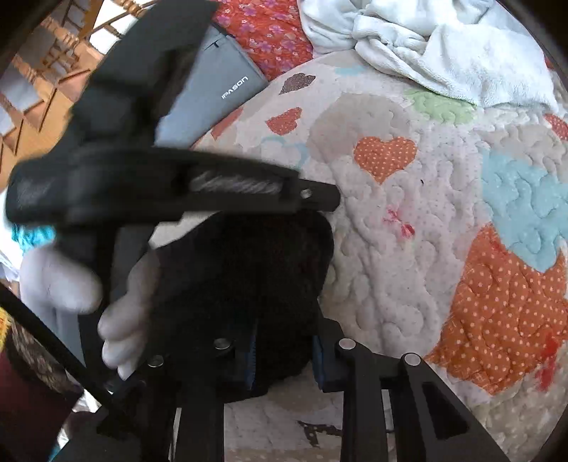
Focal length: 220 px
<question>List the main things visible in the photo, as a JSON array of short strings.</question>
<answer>["black gripper", "dark crumpled cloth", "quilt with heart pattern", "pale crumpled fabric", "red patterned fabric", "gloved hand"]</answer>
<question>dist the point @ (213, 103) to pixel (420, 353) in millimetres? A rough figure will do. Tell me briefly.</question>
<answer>About 536 millimeters, straight-line.</answer>
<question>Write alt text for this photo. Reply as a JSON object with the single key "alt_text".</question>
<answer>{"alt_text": "A black gripper over a dark crumpled cloth on a quilt patterned with colourful hearts."}</answer>
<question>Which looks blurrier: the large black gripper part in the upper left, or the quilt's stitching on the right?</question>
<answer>The black gripper part</answer>
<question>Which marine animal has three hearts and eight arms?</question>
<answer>An octopus</answer>
